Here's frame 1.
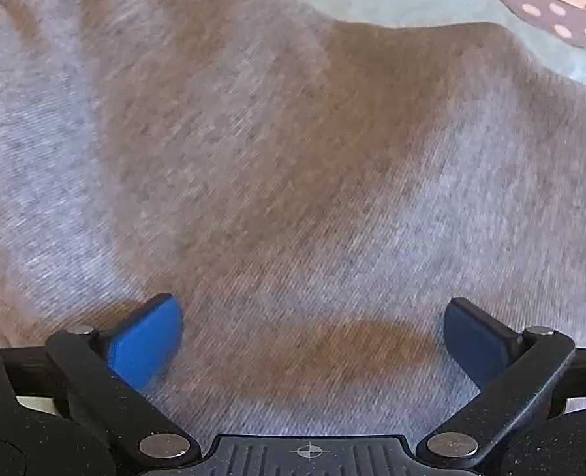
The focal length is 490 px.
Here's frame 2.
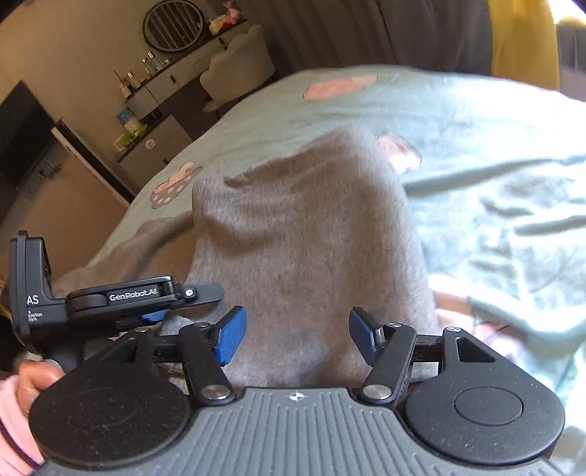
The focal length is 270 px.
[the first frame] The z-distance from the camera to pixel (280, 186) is 184 mm.
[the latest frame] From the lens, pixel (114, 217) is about 1541 mm away.
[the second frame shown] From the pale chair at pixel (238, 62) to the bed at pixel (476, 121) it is 1184 mm.
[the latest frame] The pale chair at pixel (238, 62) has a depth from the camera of 1043 mm.
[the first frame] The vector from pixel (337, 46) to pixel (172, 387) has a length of 165 mm.
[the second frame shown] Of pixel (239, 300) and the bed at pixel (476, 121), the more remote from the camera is the bed at pixel (476, 121).
